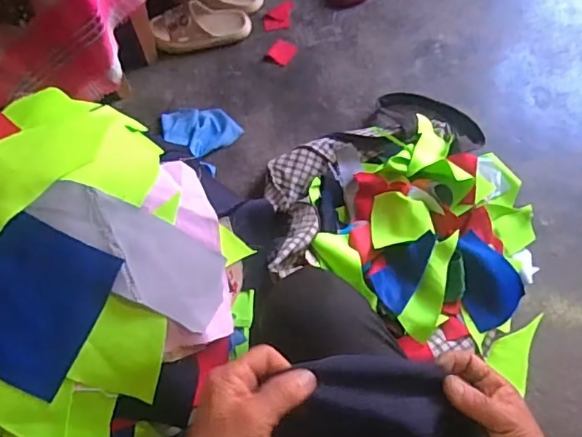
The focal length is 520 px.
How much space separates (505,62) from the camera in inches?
44.38

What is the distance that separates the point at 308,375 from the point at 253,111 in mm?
783

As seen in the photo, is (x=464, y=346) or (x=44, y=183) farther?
(x=464, y=346)

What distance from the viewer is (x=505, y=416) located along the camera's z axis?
0.38 meters

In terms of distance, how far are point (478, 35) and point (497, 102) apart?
0.609ft

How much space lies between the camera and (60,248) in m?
0.42

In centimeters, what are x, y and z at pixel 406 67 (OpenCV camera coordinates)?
(24.8, -32.5, 111.0)

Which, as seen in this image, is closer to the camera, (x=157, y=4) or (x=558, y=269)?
(x=558, y=269)

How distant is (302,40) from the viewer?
3.717 ft

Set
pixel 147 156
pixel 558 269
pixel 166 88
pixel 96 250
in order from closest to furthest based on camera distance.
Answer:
pixel 96 250, pixel 147 156, pixel 558 269, pixel 166 88

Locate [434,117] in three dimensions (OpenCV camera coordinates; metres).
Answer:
(0.285, -0.202, 1.028)

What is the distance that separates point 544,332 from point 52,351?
2.633 ft

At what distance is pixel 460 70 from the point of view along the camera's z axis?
44.12 inches

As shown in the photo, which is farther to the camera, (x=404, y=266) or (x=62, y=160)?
(x=404, y=266)

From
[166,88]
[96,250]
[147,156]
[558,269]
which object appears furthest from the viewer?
[166,88]

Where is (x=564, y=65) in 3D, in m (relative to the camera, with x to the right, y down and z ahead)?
(0.591, -0.330, 1.113)

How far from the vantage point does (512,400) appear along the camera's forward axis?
41.1 cm

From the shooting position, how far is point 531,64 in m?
1.12

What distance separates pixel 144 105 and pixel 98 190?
642 mm

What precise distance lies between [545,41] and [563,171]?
1.060ft

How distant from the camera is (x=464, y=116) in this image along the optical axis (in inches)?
40.86

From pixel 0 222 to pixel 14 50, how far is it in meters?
0.47

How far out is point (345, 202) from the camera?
3.061 ft
